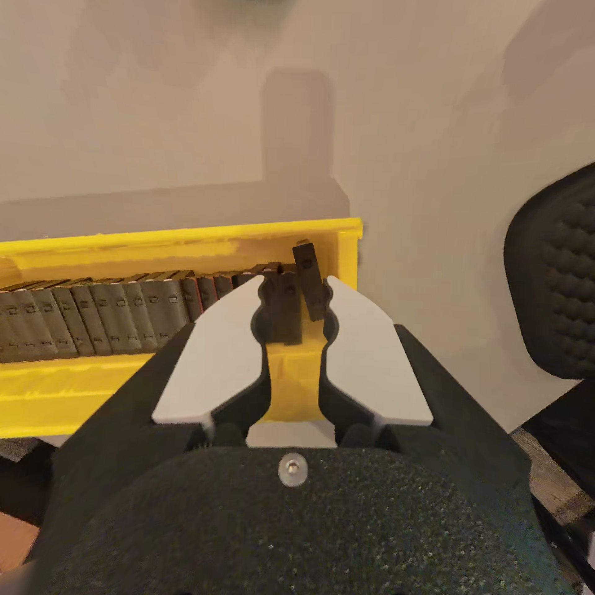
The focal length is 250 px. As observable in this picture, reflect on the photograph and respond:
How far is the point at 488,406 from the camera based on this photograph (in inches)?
10.28

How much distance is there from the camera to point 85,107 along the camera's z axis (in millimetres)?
176

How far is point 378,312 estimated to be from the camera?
0.327 feet

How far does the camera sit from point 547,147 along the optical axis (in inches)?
7.20

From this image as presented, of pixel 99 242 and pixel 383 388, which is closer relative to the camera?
pixel 383 388

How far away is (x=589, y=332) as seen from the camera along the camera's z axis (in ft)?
0.693

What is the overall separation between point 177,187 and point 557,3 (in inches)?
10.91

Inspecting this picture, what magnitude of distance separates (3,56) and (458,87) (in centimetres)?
30.6

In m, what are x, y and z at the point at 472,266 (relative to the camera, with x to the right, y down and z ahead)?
(0.149, -0.026, 0.213)

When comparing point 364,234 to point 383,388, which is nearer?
point 383,388

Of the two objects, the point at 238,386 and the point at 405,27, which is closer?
the point at 238,386

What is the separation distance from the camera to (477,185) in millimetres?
192

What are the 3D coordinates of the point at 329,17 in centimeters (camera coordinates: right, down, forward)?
(2.1, -17.9, 16.0)

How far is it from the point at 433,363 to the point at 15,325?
0.895 ft

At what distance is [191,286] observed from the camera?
0.581ft

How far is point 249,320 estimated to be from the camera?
0.307 feet

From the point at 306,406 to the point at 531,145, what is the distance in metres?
0.244

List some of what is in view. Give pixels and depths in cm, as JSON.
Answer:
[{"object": "yellow bin", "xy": [180, 240], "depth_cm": 12.8}]
